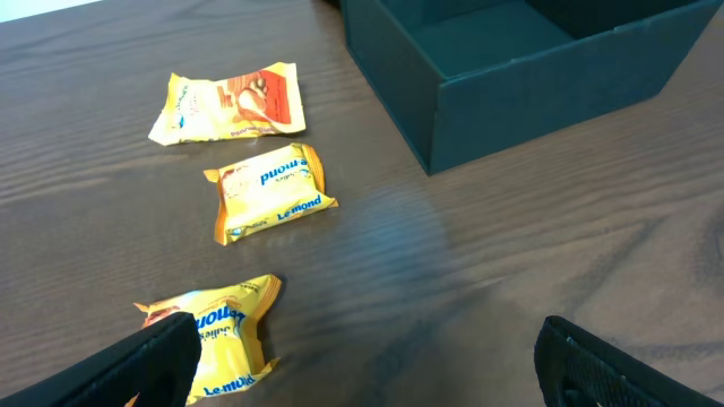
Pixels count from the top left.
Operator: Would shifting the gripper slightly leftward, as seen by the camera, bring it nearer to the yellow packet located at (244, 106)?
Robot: yes
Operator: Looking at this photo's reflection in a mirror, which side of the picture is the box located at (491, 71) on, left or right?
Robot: left
